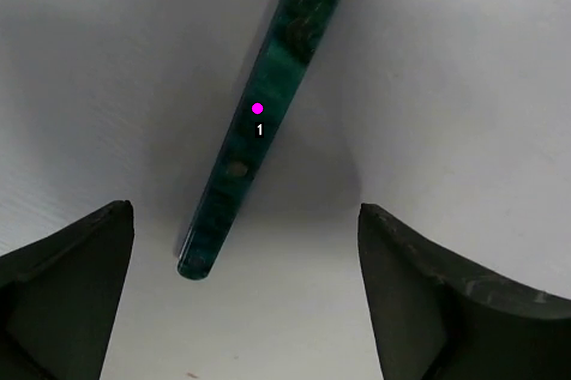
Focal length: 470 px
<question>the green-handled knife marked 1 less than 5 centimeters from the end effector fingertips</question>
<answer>Yes.</answer>
